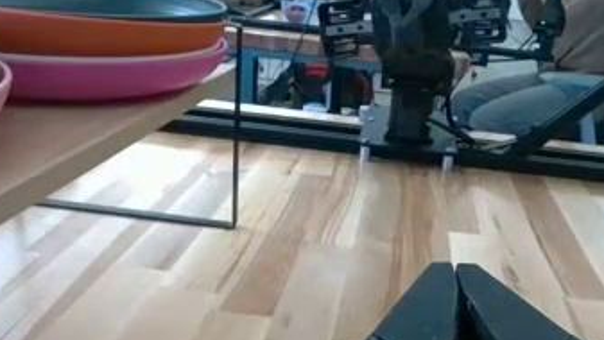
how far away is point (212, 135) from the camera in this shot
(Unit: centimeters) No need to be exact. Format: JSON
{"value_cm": 81}

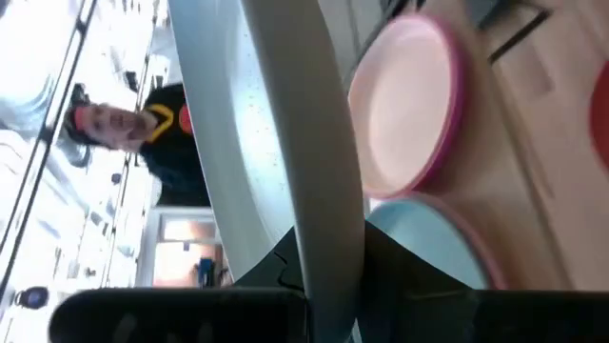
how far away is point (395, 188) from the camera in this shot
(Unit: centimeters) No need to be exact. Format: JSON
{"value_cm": 31}

